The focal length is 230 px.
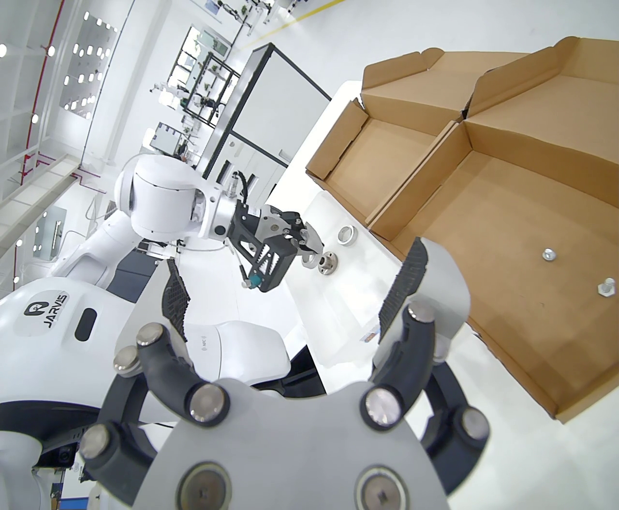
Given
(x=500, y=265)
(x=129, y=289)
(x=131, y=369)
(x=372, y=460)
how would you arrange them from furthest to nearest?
1. (x=129, y=289)
2. (x=500, y=265)
3. (x=131, y=369)
4. (x=372, y=460)

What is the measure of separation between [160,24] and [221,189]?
6401 mm

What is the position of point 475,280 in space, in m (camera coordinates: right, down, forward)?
(0.250, 0.045, 0.307)

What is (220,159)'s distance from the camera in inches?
39.40

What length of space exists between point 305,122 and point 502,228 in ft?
3.24

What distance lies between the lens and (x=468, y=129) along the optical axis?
0.33m

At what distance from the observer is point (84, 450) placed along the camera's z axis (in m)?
0.06

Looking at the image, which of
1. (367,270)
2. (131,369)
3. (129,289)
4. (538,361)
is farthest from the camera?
(129,289)

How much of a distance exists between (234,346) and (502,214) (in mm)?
578

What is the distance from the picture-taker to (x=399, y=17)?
1.70 meters

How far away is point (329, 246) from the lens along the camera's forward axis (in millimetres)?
569

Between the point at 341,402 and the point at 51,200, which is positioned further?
the point at 51,200

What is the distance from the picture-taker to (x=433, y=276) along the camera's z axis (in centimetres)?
7.6

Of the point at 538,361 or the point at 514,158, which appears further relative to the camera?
the point at 514,158

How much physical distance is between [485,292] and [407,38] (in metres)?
2.12

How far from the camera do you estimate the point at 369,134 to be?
0.58 metres

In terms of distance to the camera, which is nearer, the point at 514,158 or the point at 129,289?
the point at 514,158

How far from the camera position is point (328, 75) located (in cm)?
233.1

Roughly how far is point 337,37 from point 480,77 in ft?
9.68

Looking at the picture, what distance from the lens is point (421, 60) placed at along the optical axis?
1.839 ft

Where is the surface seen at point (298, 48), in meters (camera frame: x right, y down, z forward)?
(0.041, -2.873, 3.181)

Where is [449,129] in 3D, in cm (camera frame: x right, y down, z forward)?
(24.0, -18.5, 34.1)

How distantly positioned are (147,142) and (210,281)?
392.2 centimetres
